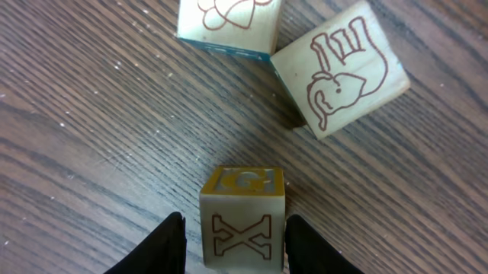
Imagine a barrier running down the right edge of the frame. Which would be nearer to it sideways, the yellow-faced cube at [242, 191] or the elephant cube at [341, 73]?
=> The elephant cube.
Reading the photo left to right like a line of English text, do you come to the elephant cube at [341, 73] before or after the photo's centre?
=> After.
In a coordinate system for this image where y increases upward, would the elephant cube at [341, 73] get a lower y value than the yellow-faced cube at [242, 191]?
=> No.
